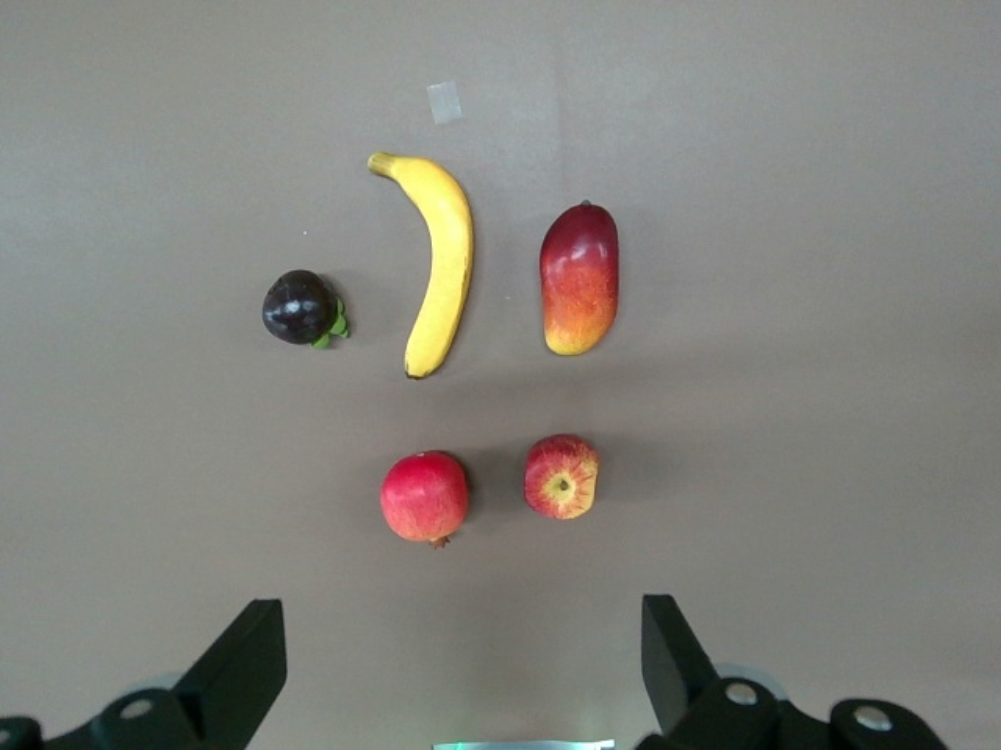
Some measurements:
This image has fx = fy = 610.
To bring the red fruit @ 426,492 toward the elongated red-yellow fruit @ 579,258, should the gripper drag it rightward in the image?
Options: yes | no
yes
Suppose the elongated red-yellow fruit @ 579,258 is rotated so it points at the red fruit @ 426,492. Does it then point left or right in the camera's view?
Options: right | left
left
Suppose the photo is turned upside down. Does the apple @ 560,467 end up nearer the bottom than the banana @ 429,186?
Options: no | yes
no
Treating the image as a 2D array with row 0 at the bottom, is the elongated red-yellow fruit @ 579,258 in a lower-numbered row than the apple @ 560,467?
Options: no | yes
no
